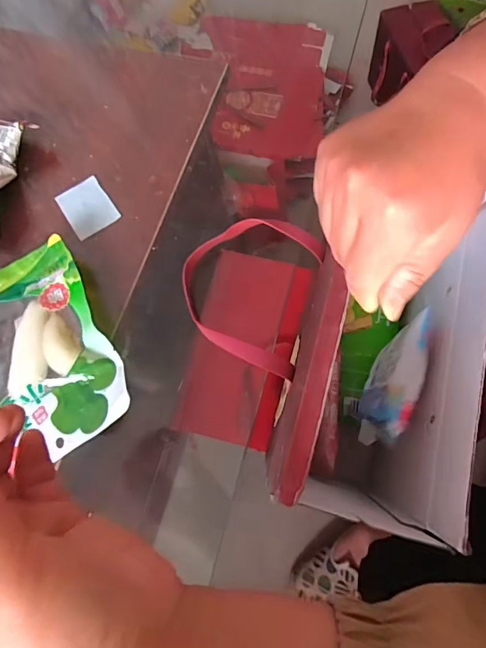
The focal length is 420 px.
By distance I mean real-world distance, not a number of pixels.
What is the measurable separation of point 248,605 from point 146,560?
0.164 feet

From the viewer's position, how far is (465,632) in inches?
7.64

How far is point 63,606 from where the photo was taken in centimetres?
16.3

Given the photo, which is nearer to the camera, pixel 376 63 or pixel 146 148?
pixel 146 148

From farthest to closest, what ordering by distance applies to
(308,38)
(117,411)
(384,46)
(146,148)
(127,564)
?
(308,38) > (384,46) > (146,148) > (117,411) > (127,564)

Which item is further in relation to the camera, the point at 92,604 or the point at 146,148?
the point at 146,148

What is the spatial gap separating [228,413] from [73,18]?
112.2 centimetres

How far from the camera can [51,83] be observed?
41.11 inches

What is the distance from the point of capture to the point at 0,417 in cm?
20.7

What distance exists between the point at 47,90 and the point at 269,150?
0.62 meters

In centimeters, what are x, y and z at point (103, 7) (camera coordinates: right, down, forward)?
(-38.4, -90.2, 108.2)

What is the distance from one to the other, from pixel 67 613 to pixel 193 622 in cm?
5.7

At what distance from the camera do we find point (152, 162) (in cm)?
39.5

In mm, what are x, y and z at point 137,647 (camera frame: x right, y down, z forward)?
(-35, 110, 175)

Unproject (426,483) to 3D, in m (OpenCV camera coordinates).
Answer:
(0.145, 0.115, 0.335)

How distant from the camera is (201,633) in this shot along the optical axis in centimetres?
19.5

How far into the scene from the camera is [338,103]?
0.91 m

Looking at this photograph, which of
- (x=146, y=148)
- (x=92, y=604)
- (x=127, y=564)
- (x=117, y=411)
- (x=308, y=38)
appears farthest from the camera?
(x=308, y=38)

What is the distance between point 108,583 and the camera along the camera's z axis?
0.601 feet

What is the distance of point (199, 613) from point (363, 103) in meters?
1.04

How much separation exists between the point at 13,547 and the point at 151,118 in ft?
1.23

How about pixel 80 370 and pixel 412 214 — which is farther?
pixel 80 370

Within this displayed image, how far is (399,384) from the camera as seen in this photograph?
1.097 ft
